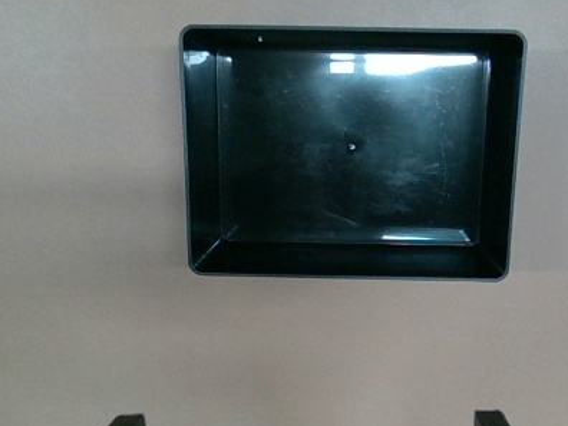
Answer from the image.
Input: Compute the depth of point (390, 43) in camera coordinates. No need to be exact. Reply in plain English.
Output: The distance from the camera to point (390, 43) is 58 centimeters.
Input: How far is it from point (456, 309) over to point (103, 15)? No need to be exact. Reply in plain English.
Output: In the real scene, point (456, 309) and point (103, 15) are separated by 53 centimeters, point to point.
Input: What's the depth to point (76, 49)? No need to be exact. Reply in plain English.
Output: The range from the camera to point (76, 49) is 65 centimeters.
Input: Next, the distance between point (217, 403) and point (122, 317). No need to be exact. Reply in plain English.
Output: The distance from point (217, 403) to point (122, 317) is 16 centimeters.
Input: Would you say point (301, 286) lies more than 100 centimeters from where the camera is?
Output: nope
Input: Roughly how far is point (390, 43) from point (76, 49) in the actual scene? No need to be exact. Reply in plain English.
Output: The straight-line distance between point (390, 43) and point (76, 49) is 35 centimeters.
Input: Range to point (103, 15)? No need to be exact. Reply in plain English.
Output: Point (103, 15) appears at a camera distance of 64 centimeters.
